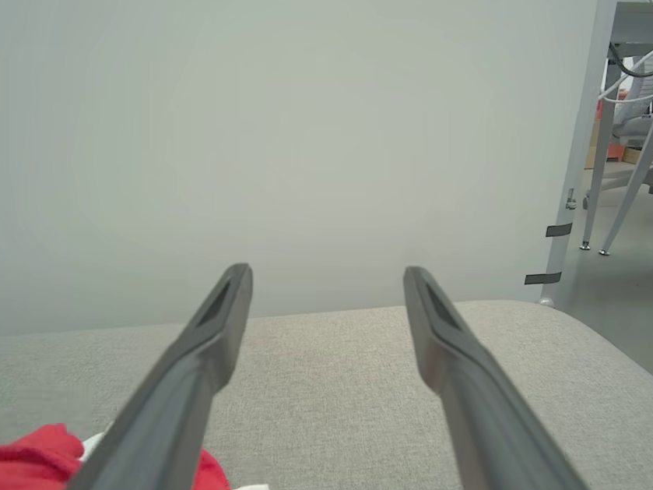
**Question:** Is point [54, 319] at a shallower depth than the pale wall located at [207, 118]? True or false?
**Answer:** false

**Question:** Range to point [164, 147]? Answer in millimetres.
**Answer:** roughly 586 mm

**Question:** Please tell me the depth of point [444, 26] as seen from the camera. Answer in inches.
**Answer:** roughly 21.2 in

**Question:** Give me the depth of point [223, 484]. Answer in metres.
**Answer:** roughly 0.252 m

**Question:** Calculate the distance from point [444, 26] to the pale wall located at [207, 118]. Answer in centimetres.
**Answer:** roughly 37.0 cm

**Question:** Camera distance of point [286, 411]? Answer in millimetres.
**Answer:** roughly 321 mm

